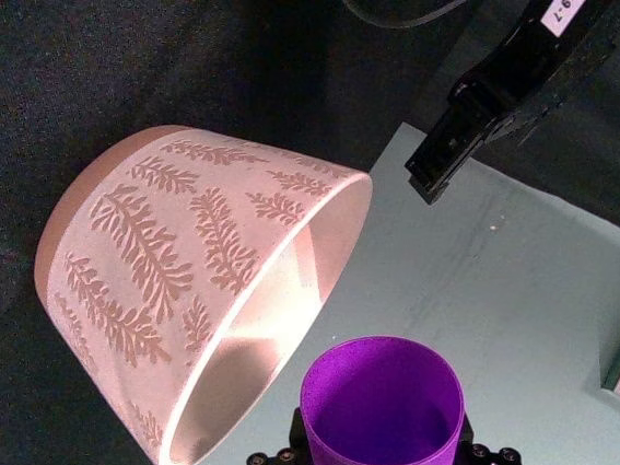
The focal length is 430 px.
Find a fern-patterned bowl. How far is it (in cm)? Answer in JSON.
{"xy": [142, 241], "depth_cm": 12.6}
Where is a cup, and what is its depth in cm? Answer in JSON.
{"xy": [384, 421], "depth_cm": 16.7}
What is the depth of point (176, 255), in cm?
12.1
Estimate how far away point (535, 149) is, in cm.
73.4
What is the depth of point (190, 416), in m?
0.18
